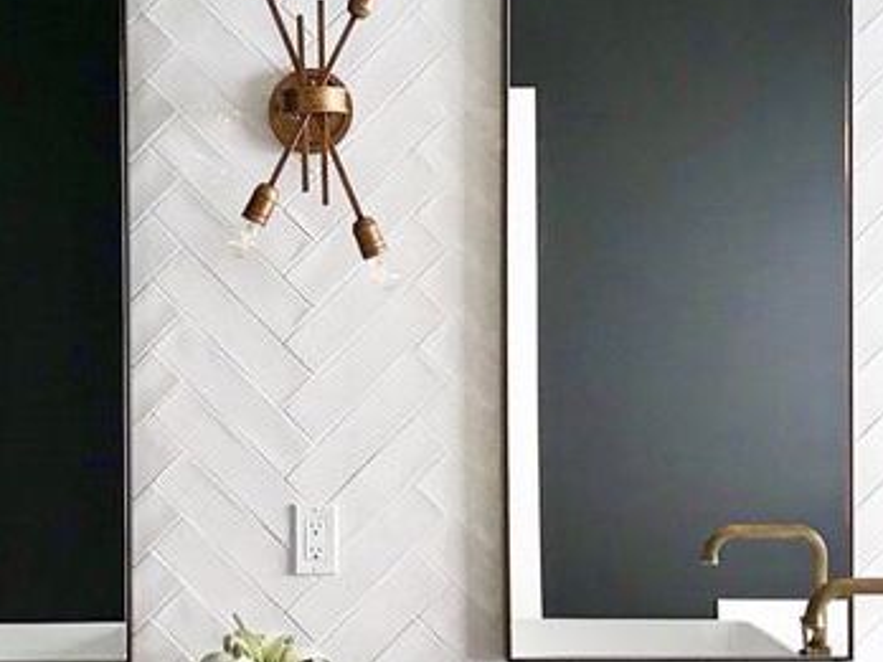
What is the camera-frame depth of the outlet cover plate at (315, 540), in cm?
234.4
